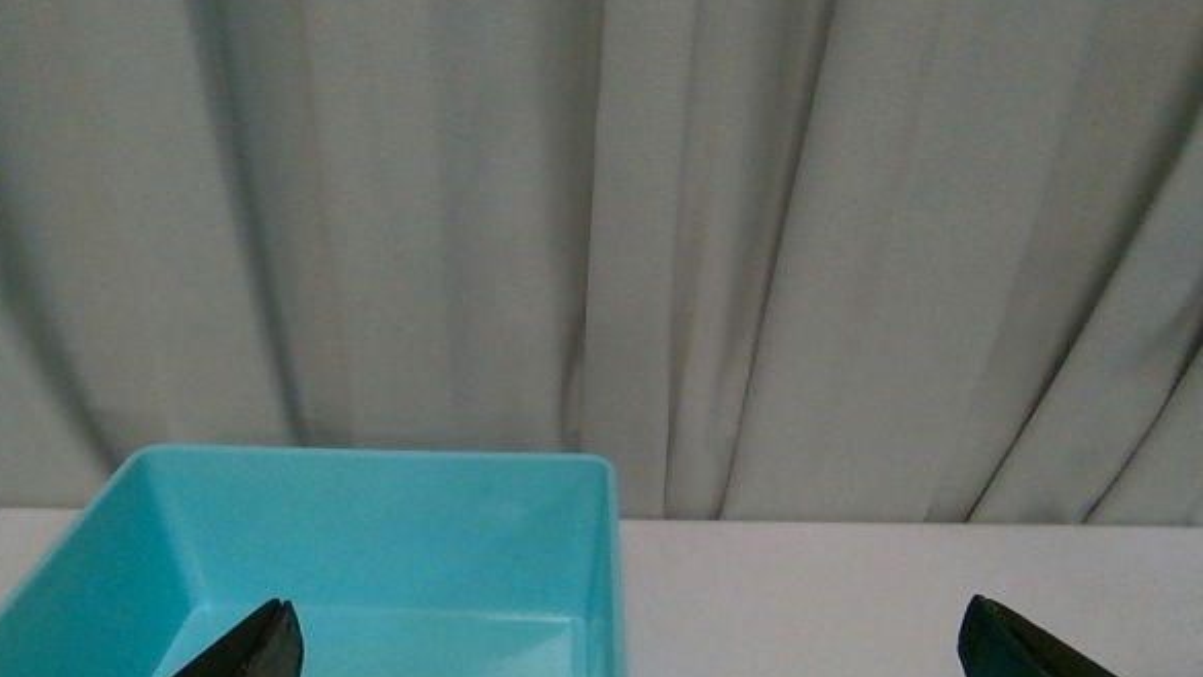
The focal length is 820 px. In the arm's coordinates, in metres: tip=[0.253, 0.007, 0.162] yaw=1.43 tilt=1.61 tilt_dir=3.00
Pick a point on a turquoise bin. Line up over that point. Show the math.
Turquoise bin: pixel (611, 608)
Spot straight below the gripper: below the picture
Gap right in the picture ≈ 0.020 m
Gap up in the picture ≈ 0.166 m
Picture right, in the arm's axes = (cos(yaw), sin(yaw)) = (cos(1.43), sin(1.43)) = (0.140, 0.990)
Picture up, in the arm's axes = (-sin(yaw), cos(yaw)) = (-0.990, 0.140)
Move = gap right * picture right + gap up * picture up = 0.020 * (0.140, 0.990) + 0.166 * (-0.990, 0.140) = (-0.162, 0.043) m
New position = tip + move = (0.253, 0.007) + (-0.162, 0.043) = (0.091, 0.050) m
Distance to move = sqrt((-0.162)^2 + 0.043^2) = 0.168 m
Lined up to begin with (within 0.02 m)? 0.168 >= 0.02, so no
